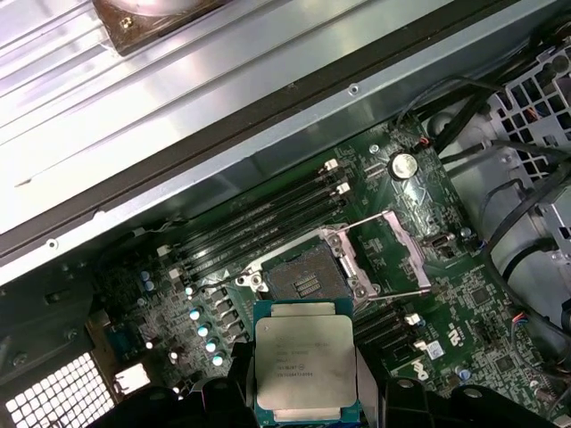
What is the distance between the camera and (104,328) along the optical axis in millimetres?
278

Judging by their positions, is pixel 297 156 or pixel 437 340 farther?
pixel 437 340

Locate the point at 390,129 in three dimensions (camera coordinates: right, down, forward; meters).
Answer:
(0.086, -0.073, 0.289)

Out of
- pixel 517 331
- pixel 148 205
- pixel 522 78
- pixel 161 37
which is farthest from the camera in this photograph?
pixel 161 37

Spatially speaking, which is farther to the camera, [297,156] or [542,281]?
[542,281]

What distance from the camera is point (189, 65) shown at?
0.309m

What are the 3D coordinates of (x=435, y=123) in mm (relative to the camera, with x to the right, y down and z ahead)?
(130, -82, 303)

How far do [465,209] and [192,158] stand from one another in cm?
23.5

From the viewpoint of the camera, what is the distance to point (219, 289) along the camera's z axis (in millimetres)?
288

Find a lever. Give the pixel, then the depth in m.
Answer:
(393,295), 0.285 m

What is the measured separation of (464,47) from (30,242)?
0.646ft

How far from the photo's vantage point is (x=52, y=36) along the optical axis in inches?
12.21

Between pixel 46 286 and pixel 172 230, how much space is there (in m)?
0.101

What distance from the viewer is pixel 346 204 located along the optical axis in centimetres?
28.7

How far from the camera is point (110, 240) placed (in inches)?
9.12

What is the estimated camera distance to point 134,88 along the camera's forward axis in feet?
1.015

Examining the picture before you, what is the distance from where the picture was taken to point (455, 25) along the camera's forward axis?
143 millimetres

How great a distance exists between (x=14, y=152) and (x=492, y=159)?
0.421 m
